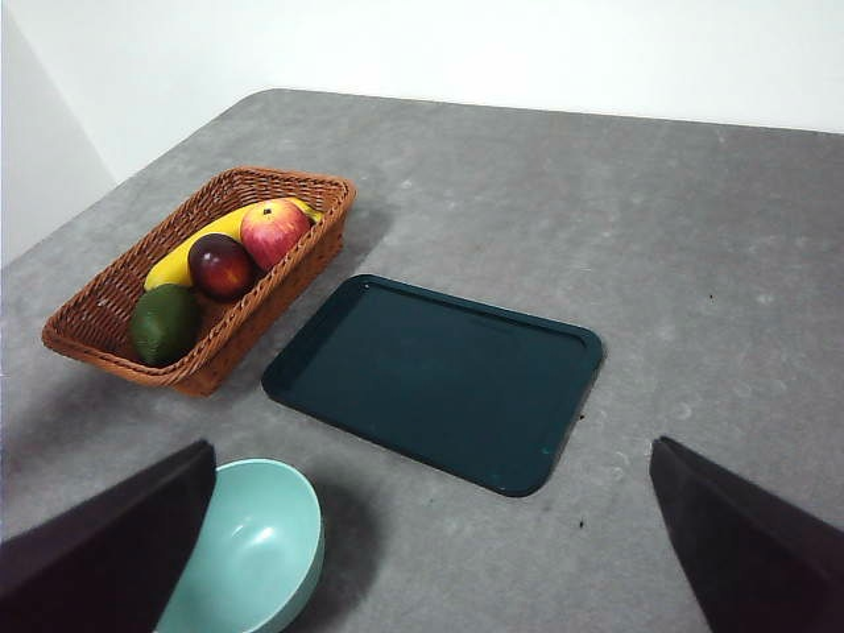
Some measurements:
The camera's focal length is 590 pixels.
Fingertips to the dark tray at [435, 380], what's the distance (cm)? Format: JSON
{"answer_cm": 37.1}
